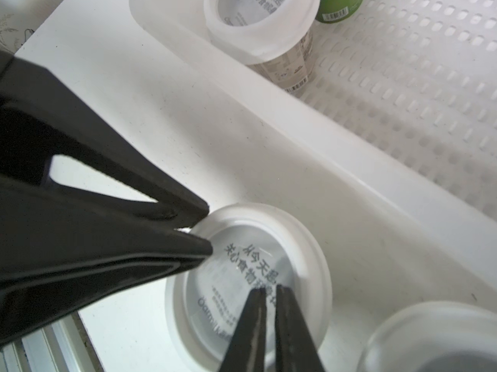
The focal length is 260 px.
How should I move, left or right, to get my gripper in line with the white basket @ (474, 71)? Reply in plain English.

Pretty sure it's right.

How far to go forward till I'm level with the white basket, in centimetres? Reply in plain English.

Roughly 12.4 cm.

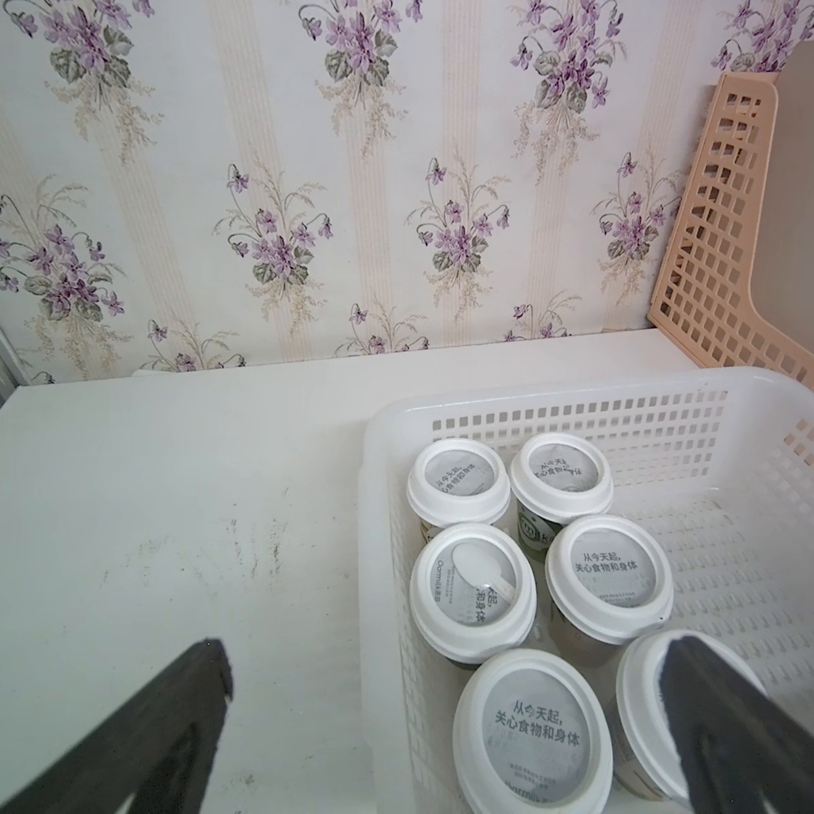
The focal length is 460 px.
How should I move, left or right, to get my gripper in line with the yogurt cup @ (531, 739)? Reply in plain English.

Pretty sure it's right.

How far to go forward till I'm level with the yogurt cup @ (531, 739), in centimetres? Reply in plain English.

Roughly 5.7 cm.

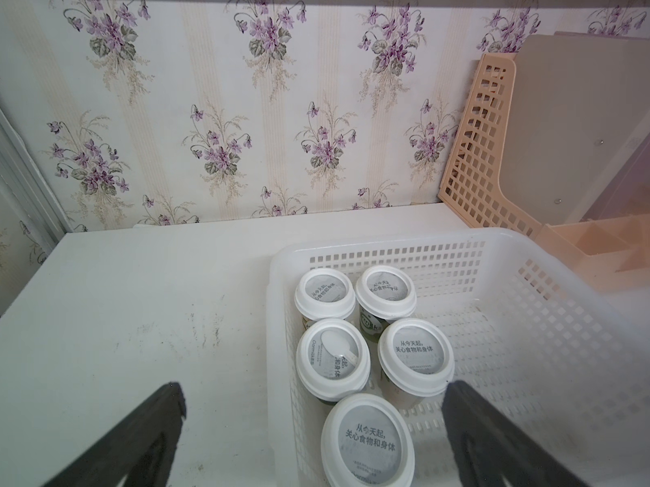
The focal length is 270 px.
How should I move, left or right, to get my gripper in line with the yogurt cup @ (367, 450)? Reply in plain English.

Pretty sure it's right.

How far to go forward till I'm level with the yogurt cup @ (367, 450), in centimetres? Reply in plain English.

Roughly 5.6 cm.

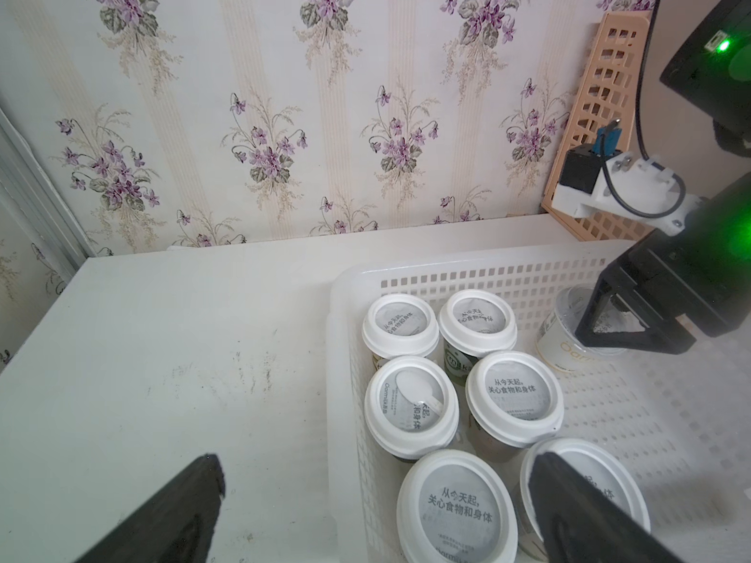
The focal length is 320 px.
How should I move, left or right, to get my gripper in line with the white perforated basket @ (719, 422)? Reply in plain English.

Pretty sure it's right.

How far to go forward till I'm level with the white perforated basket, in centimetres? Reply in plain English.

Roughly 13.6 cm.

